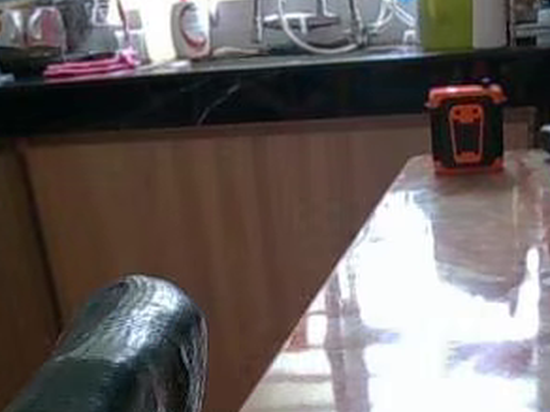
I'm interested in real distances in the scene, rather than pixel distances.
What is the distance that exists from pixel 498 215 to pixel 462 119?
176mm

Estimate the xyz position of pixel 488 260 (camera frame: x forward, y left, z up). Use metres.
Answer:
(0.497, -0.142, -0.036)

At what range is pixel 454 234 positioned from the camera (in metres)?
0.565

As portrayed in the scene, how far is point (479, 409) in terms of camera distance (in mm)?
316

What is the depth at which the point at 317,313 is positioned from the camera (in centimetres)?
44.6

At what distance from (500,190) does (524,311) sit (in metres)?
0.292

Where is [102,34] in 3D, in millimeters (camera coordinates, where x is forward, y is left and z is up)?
(1718, 358, 358)

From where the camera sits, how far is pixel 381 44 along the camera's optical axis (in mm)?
1544

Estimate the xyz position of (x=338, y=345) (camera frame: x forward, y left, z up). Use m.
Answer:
(0.399, -0.033, -0.073)

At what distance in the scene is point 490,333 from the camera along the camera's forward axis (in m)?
0.387

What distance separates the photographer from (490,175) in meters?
0.746

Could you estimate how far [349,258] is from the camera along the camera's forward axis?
0.535 m

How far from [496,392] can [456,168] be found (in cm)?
46.7

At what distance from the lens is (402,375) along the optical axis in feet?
1.165

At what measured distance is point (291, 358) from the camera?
39.0 centimetres
